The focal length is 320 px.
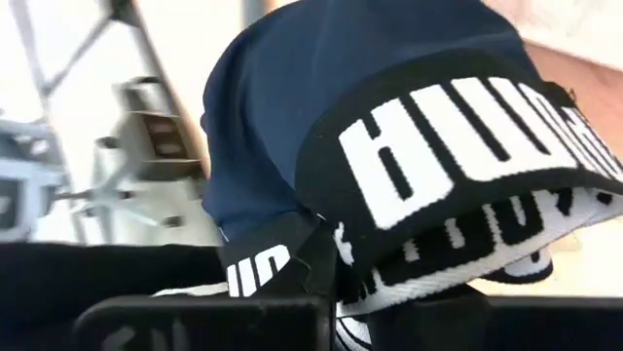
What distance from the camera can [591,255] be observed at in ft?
0.501

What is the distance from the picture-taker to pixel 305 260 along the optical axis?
0.073 m

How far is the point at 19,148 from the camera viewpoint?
42.03 inches

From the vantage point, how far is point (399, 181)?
0.068m

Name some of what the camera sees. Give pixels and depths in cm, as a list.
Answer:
- white-printed waistband (458,175): 6.3 cm

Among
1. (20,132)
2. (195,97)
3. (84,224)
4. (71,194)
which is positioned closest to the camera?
(195,97)

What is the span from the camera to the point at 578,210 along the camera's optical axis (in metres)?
0.064

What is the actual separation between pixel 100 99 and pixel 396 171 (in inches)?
84.65

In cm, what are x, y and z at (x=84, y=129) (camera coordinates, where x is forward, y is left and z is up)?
(185.0, 135.1, 28.8)

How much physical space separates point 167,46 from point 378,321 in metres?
0.288

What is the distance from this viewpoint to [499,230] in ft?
0.209

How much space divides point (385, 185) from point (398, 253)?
0.049 ft

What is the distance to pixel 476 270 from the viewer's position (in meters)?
0.064

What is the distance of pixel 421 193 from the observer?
2.55 inches

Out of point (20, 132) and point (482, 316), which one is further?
point (20, 132)

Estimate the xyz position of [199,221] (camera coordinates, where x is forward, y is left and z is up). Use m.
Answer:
(1.423, 0.512, -0.198)

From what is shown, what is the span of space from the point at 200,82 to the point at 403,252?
9.43 inches

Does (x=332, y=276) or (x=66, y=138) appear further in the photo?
(x=66, y=138)
